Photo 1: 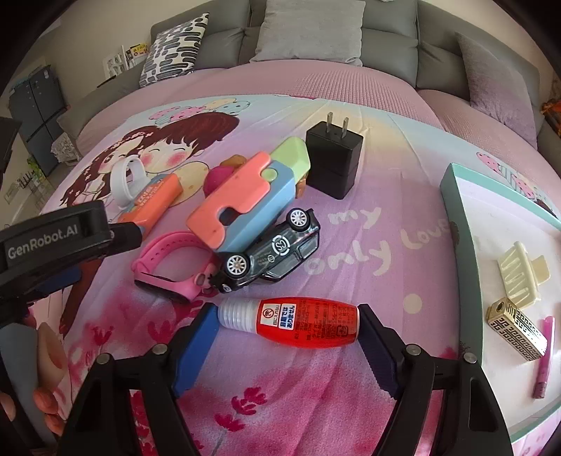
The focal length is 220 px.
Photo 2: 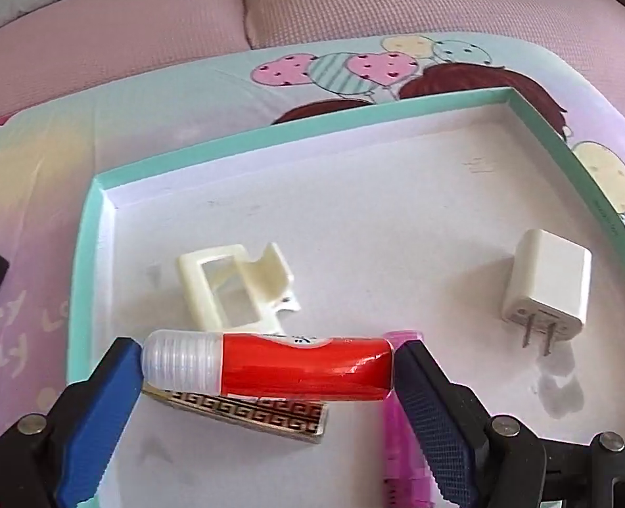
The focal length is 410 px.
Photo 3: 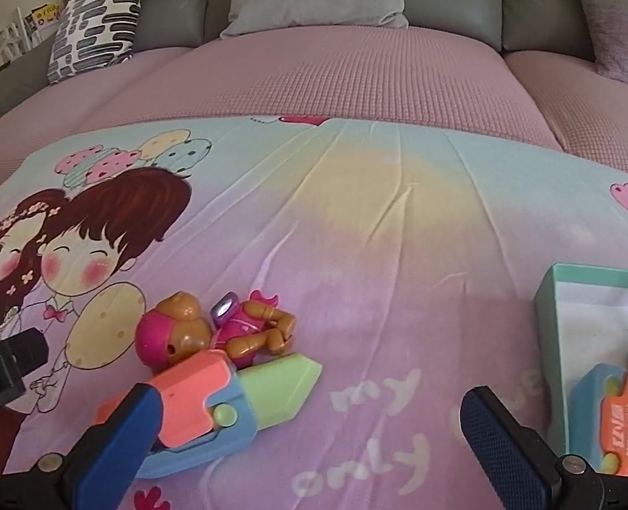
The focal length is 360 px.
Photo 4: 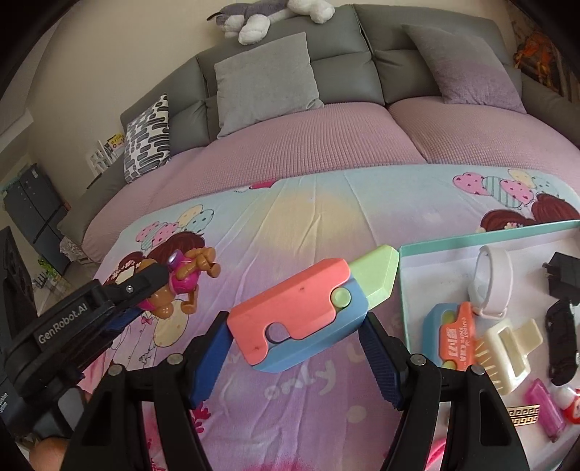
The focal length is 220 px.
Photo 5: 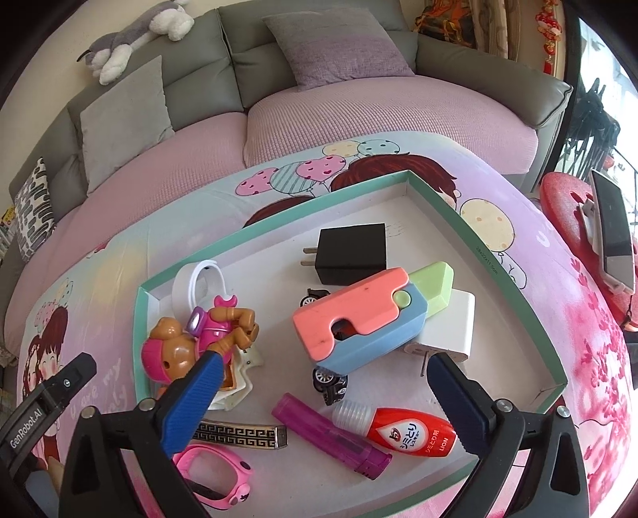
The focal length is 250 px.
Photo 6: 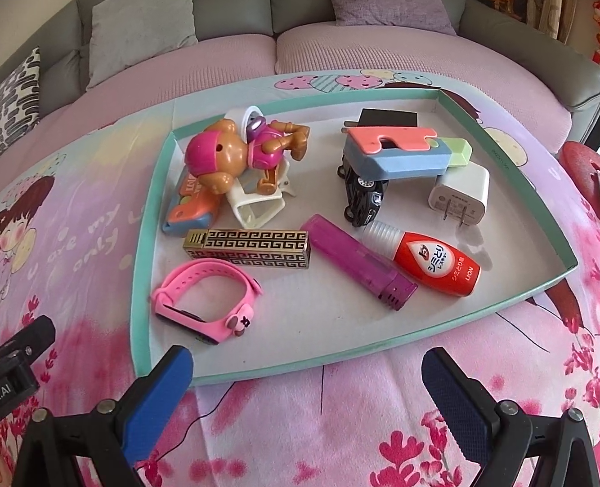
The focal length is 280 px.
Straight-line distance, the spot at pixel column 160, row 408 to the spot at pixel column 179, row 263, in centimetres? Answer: approximately 12.4 cm
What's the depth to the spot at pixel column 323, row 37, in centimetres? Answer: approximately 50.9 cm
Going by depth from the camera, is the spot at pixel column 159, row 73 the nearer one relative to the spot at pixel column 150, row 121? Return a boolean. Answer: false
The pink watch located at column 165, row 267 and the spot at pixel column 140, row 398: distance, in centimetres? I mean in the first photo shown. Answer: approximately 9.7 cm
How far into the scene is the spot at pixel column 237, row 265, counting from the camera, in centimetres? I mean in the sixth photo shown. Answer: approximately 17.6 cm
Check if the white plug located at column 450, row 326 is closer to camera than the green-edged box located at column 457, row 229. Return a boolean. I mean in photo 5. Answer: true
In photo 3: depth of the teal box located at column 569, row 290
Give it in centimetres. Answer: approximately 16.1 cm
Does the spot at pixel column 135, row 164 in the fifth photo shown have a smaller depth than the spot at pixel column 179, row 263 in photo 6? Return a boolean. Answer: false
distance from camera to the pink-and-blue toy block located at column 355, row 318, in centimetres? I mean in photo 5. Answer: approximately 12.0 cm
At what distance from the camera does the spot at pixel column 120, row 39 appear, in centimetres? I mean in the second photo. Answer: approximately 42.6 cm
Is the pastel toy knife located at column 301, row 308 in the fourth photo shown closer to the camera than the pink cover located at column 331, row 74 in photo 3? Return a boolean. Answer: true
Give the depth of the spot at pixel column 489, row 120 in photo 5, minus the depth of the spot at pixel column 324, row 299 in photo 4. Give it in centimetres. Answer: 28.5 cm
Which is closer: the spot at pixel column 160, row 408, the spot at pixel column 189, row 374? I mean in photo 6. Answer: the spot at pixel column 160, row 408
